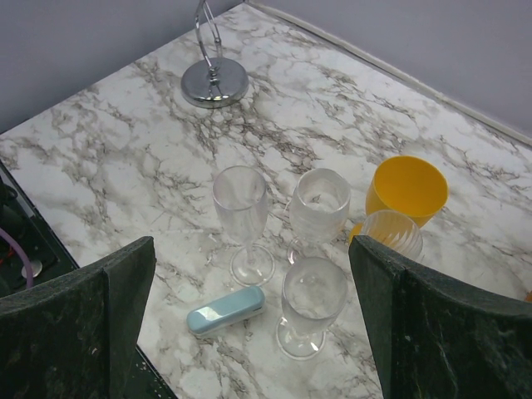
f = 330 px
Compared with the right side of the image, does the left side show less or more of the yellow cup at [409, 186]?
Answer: less
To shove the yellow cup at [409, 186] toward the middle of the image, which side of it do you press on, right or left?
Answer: right
